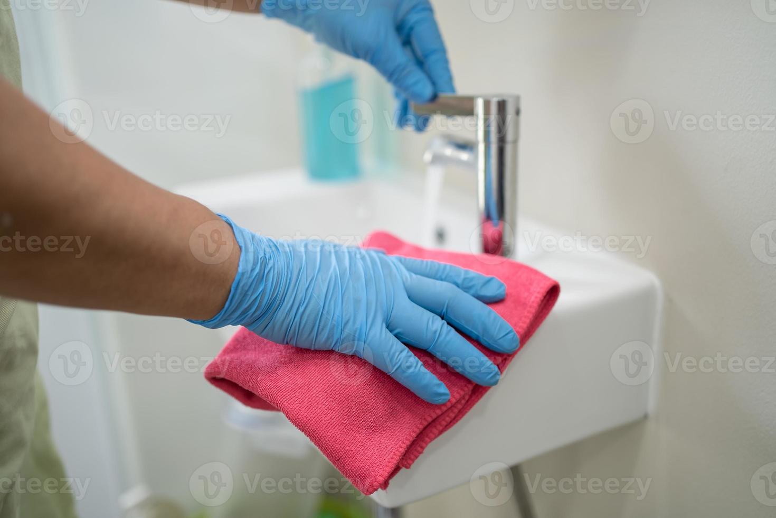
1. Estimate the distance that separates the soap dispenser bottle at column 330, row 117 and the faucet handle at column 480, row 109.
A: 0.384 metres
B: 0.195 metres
A
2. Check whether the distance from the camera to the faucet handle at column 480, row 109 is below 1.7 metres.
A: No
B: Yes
B
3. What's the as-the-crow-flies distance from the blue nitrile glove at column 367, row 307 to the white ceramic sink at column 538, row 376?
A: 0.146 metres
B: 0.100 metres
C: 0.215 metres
A
